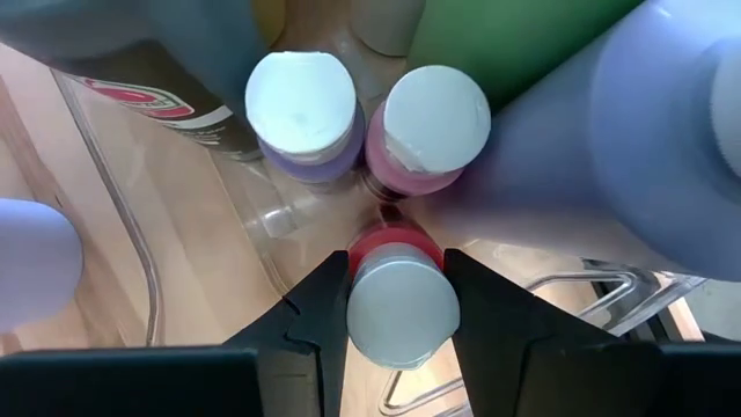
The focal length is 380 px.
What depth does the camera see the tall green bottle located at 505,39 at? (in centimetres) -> 8.8
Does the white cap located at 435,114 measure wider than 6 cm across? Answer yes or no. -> No.
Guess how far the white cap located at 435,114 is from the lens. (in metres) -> 0.092
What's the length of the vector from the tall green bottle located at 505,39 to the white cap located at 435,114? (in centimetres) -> 2.3
